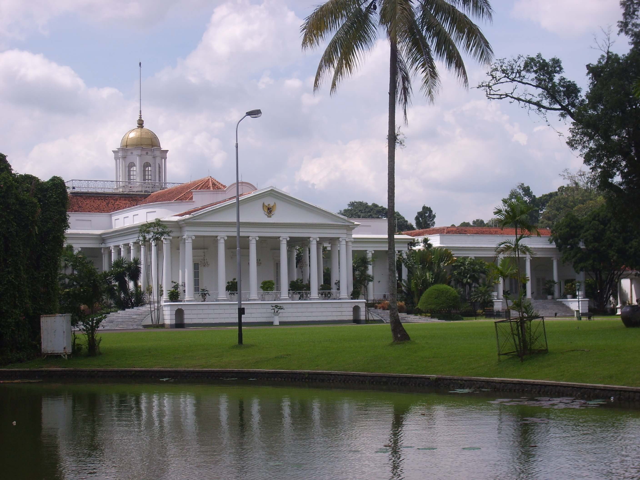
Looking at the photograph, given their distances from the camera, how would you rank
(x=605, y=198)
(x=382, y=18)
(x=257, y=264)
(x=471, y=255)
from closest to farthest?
(x=382, y=18) < (x=605, y=198) < (x=257, y=264) < (x=471, y=255)

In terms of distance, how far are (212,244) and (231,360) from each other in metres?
30.0

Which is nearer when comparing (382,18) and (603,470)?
(603,470)

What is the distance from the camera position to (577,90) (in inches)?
1089

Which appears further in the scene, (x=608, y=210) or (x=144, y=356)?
(x=608, y=210)

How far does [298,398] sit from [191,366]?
269 inches

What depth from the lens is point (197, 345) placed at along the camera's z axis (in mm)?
26578

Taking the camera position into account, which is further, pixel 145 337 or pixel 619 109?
pixel 145 337

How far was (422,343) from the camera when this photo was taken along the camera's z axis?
77.3ft

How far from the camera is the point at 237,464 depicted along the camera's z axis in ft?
31.6

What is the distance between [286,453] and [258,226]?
3820 centimetres

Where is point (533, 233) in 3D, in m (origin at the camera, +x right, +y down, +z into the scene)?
(18.08, -0.55, 65.88)

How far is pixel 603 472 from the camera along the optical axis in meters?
8.81

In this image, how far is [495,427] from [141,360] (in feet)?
46.6

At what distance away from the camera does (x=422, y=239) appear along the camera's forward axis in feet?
201

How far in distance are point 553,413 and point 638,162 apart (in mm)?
15111

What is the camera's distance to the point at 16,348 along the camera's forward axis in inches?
951

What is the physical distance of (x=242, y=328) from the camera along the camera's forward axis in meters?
33.2

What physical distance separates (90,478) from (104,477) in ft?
0.55

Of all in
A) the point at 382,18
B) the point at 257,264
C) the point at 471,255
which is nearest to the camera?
the point at 382,18

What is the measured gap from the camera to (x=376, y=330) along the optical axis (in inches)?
1304

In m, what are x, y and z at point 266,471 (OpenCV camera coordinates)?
(-0.63, 2.75, 9.22)

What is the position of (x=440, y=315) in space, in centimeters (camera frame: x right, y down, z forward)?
(754, 472, 4878)
